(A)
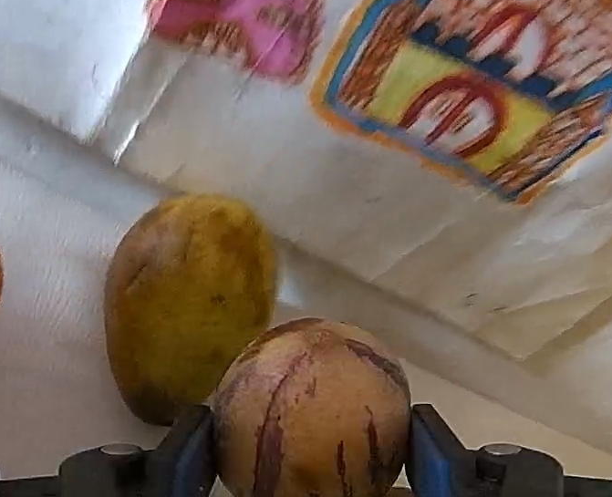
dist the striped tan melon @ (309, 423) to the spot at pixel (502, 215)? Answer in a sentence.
A string stretched from the striped tan melon @ (309, 423) to the spot at pixel (502, 215) would measure 12.3 centimetres.
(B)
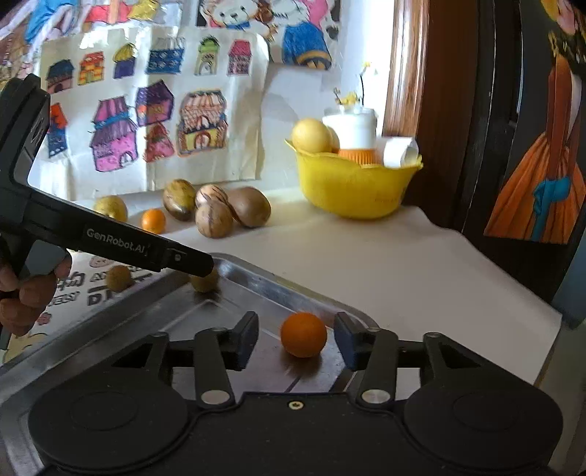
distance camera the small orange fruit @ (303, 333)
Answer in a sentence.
The scene depth at the small orange fruit @ (303, 333) is 17.7 centimetres.
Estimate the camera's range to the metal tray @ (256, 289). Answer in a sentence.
The metal tray @ (256, 289) lies at roughly 24.9 centimetres from the camera.
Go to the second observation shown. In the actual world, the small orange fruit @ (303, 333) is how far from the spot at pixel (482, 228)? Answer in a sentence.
The Euclidean distance from the small orange fruit @ (303, 333) to the spot at pixel (482, 228) measures 67.1 centimetres.
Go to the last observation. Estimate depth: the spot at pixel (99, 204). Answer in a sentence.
The camera is separated from the spot at pixel (99, 204) by 28.7 centimetres.
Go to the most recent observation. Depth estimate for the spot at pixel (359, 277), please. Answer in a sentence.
The distance from the camera to the spot at pixel (359, 277) is 28.3 centimetres.
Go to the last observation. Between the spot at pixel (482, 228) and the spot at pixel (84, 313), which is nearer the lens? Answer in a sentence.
Between the spot at pixel (84, 313) and the spot at pixel (482, 228), the one closer to the camera is the spot at pixel (84, 313).
